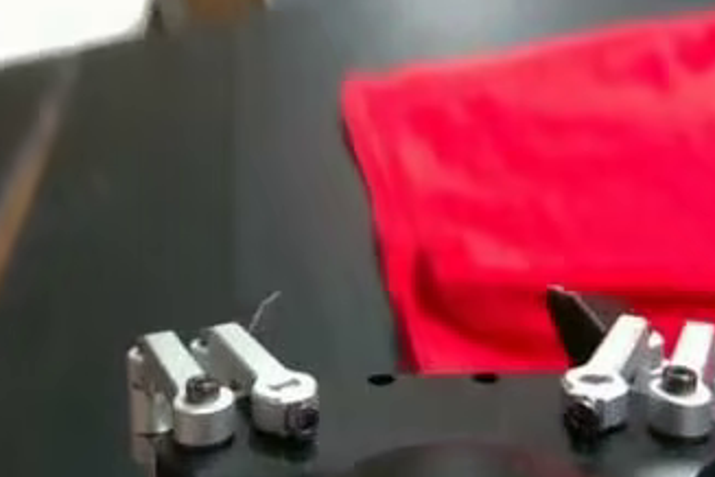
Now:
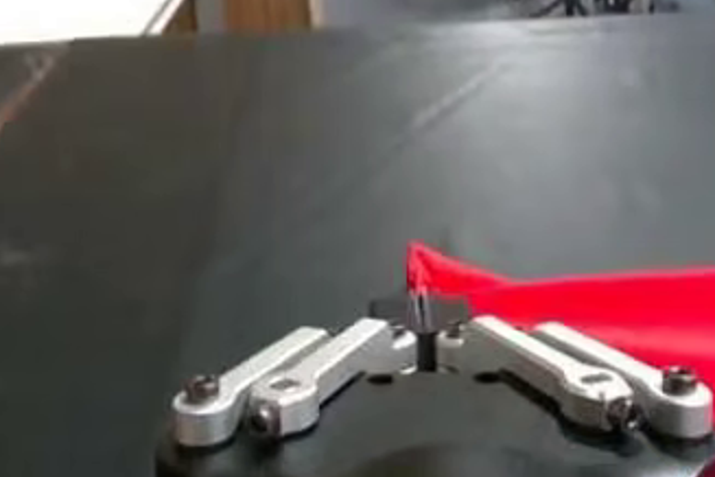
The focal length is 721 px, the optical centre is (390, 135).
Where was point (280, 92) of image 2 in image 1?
[256, 45]
